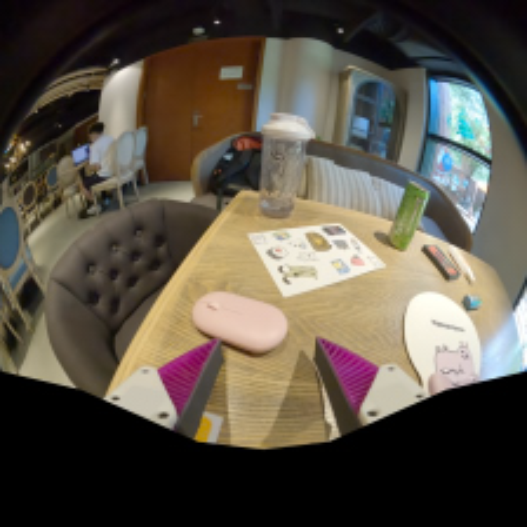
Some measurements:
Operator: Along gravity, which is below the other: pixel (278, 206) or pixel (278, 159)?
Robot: Pixel (278, 206).
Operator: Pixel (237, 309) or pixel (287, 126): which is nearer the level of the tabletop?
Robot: Pixel (237, 309).
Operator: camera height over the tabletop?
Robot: 199 mm.
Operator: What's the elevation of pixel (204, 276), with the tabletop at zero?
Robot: 0 mm.
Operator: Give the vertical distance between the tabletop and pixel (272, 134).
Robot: 173 mm.
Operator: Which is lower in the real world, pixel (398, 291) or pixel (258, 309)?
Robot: Pixel (398, 291).
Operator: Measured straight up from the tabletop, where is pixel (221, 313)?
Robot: 21 mm.
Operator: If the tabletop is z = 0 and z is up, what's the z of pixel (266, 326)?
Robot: 24 mm.
